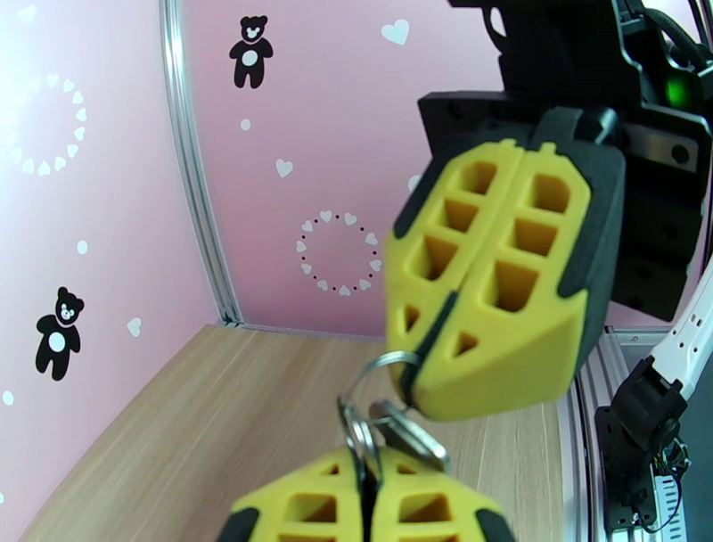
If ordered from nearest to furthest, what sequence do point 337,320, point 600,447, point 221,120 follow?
point 600,447 → point 221,120 → point 337,320

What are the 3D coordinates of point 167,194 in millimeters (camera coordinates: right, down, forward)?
(-400, -172, 668)

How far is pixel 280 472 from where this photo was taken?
421mm

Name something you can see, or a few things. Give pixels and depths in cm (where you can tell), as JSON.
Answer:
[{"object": "keyring", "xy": [386, 366]}, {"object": "keys", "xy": [406, 438], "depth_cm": 8.1}]

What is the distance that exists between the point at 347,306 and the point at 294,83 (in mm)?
440

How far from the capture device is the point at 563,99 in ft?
0.310

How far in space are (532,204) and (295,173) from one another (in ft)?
2.053

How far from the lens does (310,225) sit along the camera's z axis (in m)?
0.697

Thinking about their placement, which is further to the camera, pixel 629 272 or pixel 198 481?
pixel 198 481

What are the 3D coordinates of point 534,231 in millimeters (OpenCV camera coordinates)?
(36, -10, 74)

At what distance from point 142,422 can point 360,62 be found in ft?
2.285

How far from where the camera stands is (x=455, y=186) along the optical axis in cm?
9.0

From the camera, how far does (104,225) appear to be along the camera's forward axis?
52.5cm

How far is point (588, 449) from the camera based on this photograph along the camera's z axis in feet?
1.217

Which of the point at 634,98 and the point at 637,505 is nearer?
the point at 634,98

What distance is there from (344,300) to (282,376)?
0.213m

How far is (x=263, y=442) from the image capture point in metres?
0.470

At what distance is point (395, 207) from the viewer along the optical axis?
631 mm
